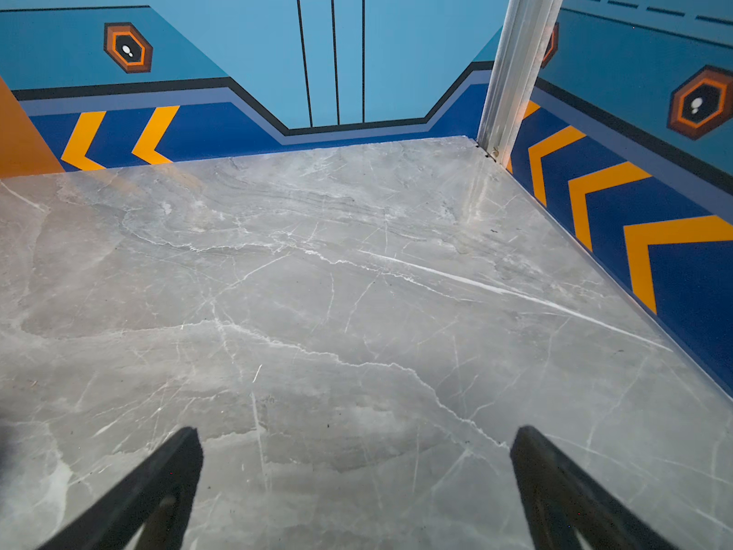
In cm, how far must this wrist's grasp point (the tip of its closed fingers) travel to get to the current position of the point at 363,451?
8.6

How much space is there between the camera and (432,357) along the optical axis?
0.208 meters

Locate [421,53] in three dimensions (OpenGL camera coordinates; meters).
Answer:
(0.070, 0.264, -0.387)

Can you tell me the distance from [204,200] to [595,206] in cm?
42.0

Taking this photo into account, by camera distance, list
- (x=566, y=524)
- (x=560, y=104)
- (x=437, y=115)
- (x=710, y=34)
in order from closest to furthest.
(x=566, y=524) → (x=710, y=34) → (x=560, y=104) → (x=437, y=115)

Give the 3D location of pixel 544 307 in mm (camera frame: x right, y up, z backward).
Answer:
(135, -23, -238)

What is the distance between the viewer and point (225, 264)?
26.4cm

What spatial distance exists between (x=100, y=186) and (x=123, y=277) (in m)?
0.166

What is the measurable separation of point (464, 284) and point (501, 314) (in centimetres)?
3.5

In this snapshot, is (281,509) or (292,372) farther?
(292,372)

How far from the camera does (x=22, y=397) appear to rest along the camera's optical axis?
0.610 ft

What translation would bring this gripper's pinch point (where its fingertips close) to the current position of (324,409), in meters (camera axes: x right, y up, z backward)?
(-0.022, -0.027, -0.089)

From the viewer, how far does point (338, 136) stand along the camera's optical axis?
1.420ft

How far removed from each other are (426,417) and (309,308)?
10.8cm

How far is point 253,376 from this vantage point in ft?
0.650

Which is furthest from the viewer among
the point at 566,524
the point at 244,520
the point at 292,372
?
the point at 292,372

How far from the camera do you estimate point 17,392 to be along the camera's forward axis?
188 millimetres

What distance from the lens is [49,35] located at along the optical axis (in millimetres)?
303

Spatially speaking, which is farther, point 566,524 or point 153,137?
point 153,137

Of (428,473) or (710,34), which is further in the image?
(710,34)

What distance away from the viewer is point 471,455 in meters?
0.171

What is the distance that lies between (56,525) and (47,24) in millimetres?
418

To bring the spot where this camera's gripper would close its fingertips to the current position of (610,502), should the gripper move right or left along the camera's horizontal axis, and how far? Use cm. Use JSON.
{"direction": "right", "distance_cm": 5.5}

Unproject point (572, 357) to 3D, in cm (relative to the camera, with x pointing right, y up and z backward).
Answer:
(13.7, -5.1, -21.0)

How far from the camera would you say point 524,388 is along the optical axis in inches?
7.70

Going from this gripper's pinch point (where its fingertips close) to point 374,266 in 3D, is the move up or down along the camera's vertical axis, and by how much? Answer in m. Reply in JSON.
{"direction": "up", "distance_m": 0.055}

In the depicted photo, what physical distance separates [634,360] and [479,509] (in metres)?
0.145
